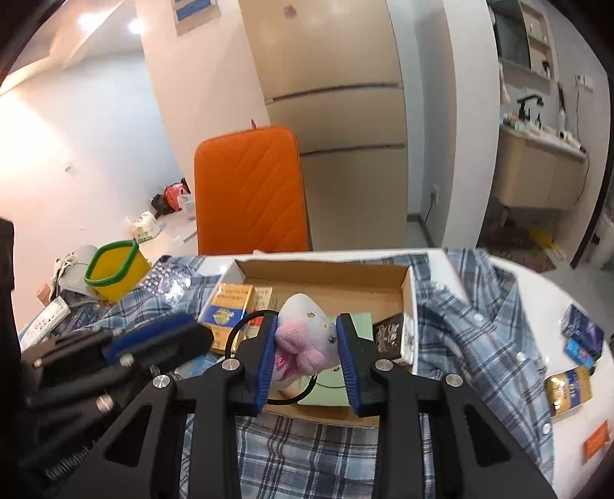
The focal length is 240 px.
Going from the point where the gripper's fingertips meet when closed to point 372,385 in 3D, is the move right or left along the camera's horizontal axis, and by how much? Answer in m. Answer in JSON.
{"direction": "right", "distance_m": 0.022}

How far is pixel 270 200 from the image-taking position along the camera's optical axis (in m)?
0.530

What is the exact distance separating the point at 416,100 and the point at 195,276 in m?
1.401

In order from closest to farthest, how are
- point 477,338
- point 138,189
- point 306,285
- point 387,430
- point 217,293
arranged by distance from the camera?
point 387,430 < point 477,338 < point 217,293 < point 306,285 < point 138,189

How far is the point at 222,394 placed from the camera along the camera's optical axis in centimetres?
6.4

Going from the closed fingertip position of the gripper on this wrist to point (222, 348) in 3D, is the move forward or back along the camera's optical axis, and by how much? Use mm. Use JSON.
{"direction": "forward", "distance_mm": 95}

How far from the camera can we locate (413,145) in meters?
1.214

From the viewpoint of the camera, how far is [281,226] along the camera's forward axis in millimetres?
545

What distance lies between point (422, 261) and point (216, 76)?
1490 millimetres

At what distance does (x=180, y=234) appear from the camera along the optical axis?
2.103 m

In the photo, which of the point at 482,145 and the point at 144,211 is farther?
the point at 144,211

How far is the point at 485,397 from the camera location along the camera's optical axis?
139 mm

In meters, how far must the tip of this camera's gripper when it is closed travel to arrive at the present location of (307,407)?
0.133

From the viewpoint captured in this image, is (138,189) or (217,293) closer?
(217,293)

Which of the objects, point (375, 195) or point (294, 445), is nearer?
point (294, 445)

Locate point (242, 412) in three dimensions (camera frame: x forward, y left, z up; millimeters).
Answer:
(67, 22, -53)

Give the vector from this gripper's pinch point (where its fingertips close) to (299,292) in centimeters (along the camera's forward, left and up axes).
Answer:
(18.2, 1.1, -0.8)

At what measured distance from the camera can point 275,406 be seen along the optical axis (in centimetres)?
20.5

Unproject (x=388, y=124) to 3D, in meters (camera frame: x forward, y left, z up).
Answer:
(0.731, -0.301, 0.493)

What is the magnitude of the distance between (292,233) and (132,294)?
0.363m

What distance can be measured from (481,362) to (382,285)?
0.515 feet

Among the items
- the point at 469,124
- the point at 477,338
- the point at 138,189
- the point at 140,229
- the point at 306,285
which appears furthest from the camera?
the point at 138,189

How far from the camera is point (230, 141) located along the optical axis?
509 mm

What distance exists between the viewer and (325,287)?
309mm

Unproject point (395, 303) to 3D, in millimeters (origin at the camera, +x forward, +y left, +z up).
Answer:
(270, -108, -54)

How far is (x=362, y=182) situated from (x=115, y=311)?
917 millimetres

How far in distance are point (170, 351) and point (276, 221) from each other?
0.482 m
